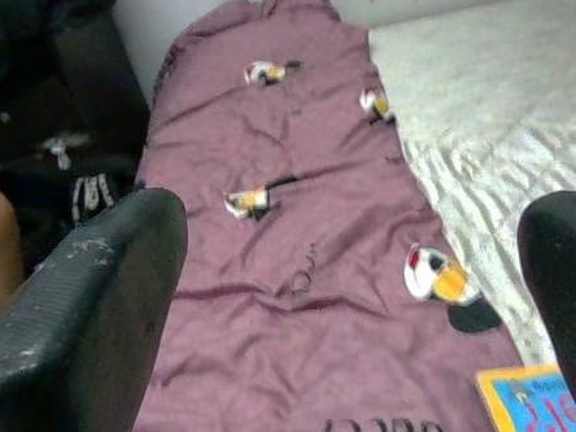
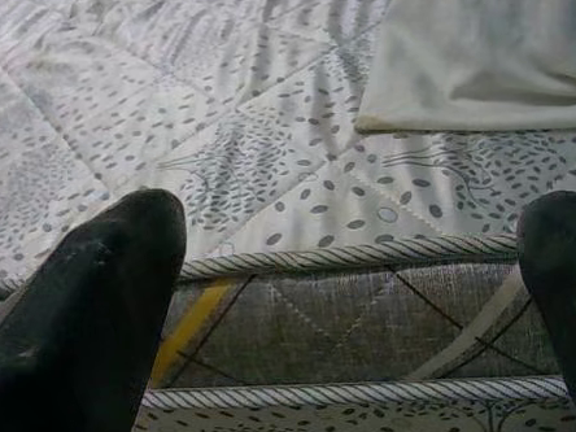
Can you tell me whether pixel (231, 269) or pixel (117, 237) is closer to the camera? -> Pixel (117, 237)
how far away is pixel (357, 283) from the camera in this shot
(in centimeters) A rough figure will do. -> Around 25 cm
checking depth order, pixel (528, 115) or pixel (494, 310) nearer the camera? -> Pixel (494, 310)
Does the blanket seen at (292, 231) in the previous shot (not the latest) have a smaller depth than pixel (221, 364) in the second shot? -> No
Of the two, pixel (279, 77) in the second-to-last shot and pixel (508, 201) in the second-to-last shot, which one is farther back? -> Pixel (279, 77) in the second-to-last shot
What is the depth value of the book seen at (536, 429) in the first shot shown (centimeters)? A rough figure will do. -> Around 41 cm
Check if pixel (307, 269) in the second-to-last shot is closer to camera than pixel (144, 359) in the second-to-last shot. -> No
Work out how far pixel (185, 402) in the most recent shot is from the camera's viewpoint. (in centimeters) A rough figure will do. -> Around 29 cm
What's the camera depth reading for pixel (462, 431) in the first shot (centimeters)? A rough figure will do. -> Around 40 cm
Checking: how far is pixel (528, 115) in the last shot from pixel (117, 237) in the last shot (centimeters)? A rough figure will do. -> Around 26 cm
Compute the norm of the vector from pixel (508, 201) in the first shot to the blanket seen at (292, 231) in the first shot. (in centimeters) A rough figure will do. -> Around 28 cm
